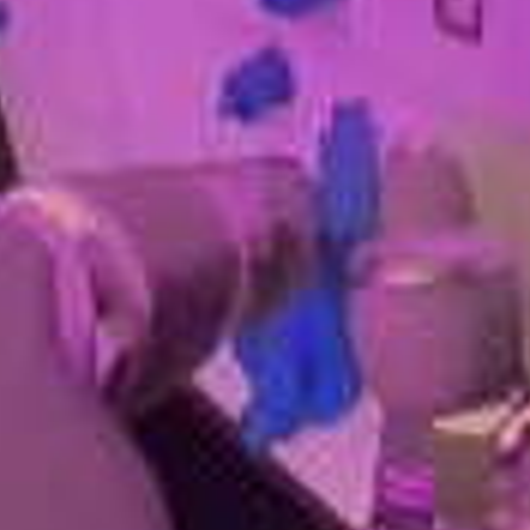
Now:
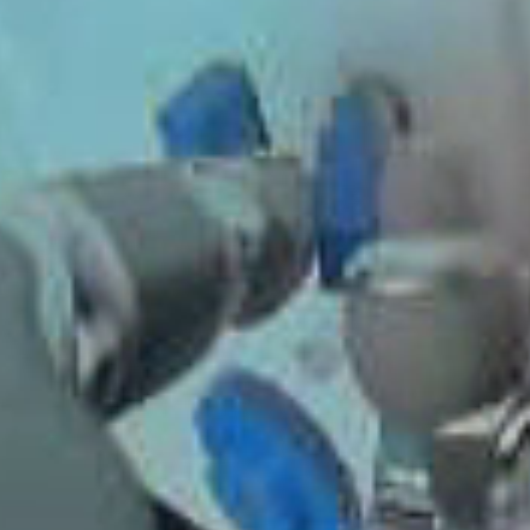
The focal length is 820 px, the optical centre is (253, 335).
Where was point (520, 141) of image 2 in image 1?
out of view
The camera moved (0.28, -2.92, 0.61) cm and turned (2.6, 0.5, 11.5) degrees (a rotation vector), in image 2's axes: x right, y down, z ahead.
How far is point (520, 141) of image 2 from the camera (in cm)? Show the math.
Same point in image 1: out of view, so can't triangulate
Depth by eye ≈ 13.1 cm
